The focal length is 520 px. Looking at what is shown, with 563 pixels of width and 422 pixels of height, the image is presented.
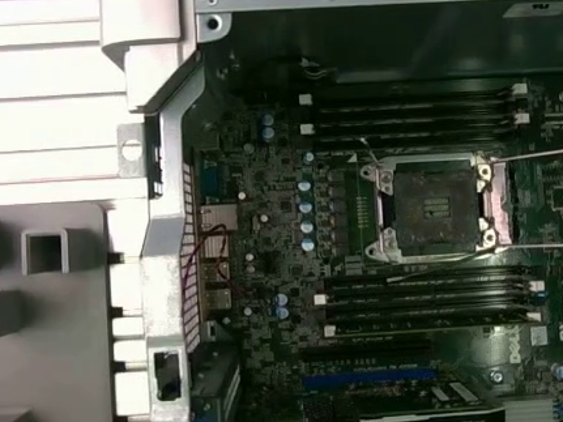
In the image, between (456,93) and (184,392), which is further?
(456,93)

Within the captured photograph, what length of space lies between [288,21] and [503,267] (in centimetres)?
23.1

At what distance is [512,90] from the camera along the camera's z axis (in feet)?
1.144

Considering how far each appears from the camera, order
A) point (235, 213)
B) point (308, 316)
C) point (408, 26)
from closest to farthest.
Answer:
point (408, 26) < point (235, 213) < point (308, 316)

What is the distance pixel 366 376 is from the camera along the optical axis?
35.2 centimetres

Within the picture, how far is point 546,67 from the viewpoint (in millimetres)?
353

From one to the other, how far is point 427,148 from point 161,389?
24.4 cm

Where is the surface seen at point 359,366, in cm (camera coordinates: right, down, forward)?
(5.4, 10.8, 35.6)

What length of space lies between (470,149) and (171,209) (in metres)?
0.229

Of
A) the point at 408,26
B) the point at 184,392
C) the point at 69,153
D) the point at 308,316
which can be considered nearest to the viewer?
the point at 184,392

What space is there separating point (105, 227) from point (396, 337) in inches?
8.80

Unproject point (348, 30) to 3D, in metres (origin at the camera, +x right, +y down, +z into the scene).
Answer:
(0.033, -0.089, 0.255)

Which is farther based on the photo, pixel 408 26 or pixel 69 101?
pixel 69 101

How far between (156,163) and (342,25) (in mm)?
108

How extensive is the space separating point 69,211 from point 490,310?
0.308 metres

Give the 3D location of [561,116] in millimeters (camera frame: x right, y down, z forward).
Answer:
(200, -67, 363)

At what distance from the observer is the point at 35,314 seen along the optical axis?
0.377 metres

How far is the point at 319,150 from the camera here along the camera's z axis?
362mm

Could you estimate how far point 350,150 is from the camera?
363 millimetres

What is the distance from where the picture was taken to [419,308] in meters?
0.358

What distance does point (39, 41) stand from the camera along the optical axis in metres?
0.392

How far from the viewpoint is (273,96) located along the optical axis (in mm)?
364

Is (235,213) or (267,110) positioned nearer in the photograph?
(235,213)
